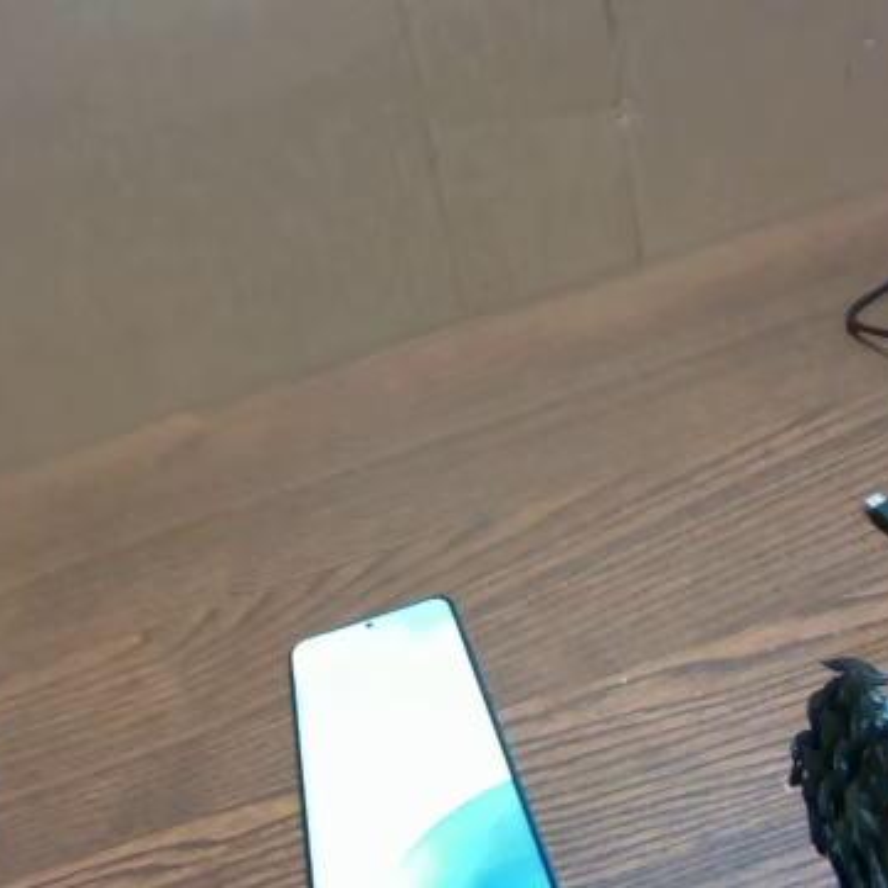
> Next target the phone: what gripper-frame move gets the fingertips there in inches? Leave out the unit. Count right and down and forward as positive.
(0.6, 6.3, 5.0)
